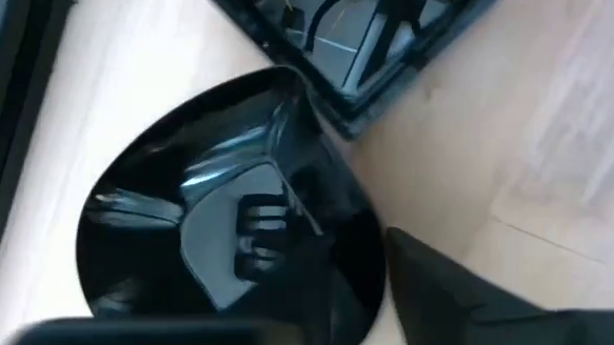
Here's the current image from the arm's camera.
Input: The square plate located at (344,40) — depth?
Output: approximately 0.103 m
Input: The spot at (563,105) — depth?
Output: approximately 0.091 m
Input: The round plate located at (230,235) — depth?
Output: approximately 0.103 m
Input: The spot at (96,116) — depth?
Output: approximately 0.123 m
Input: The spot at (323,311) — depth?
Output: approximately 0.083 m
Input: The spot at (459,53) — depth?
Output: approximately 0.096 m
